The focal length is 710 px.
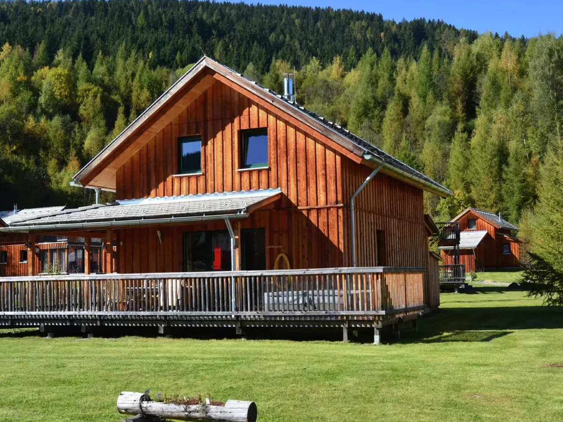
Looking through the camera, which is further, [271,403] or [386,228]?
[386,228]

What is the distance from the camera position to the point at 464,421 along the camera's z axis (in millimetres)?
8019

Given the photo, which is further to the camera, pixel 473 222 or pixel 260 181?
pixel 473 222

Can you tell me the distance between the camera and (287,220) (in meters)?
19.6

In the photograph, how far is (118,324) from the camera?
17.7m

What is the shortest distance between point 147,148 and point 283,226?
17.4 ft

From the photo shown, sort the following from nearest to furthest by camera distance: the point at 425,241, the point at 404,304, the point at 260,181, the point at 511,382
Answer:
the point at 511,382, the point at 404,304, the point at 260,181, the point at 425,241

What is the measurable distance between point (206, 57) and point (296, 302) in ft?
26.4

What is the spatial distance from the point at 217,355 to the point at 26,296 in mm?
7440

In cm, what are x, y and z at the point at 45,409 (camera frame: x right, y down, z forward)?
(-295, 247, 885)

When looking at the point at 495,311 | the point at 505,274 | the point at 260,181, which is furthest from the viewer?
the point at 505,274

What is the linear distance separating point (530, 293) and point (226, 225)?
38.7 feet

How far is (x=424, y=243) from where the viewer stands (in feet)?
91.7

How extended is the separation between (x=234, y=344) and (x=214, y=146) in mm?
7182

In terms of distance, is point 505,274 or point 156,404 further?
point 505,274

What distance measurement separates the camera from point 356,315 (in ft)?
49.8

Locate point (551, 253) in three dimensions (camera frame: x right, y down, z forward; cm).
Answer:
(888, 140, 2360)

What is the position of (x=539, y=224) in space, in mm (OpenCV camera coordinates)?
(8776, 463, 24373)

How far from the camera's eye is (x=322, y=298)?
51.3ft

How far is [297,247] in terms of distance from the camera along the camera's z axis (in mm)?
19341

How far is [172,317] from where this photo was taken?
1701 cm

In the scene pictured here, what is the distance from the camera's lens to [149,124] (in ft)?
70.1

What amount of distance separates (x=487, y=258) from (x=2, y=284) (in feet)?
198
